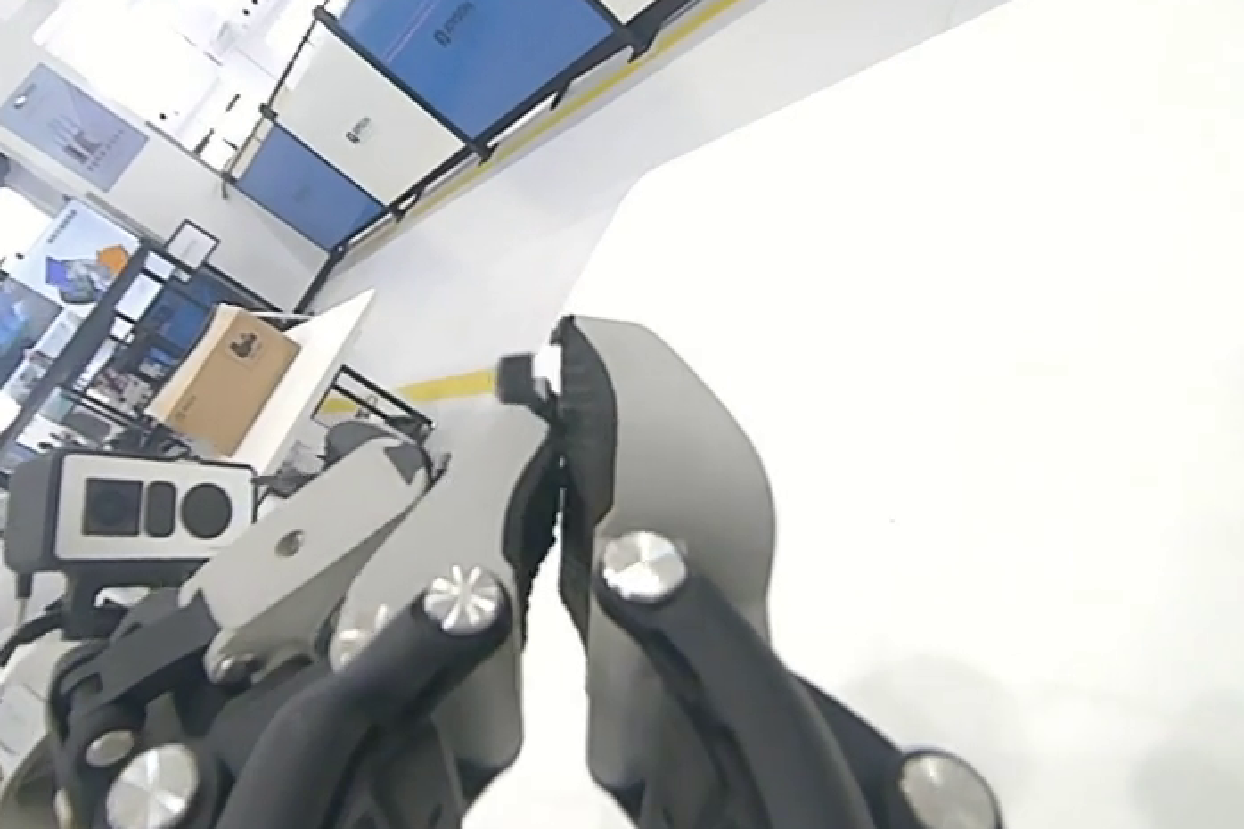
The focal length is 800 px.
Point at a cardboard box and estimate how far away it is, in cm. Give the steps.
Location: (230, 371)
Opposite edges: (187, 435), (265, 323)
Apparent size = √((265 - 187)² + (435 - 323)²) = 136 px
Real size ≈ 29.5 cm
Distance from the camera = focal length × real size / apparent size = 800 × 29.5 / 136 = 173.5 cm
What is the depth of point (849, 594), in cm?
30.4
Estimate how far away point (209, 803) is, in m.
0.071
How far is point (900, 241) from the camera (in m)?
0.390
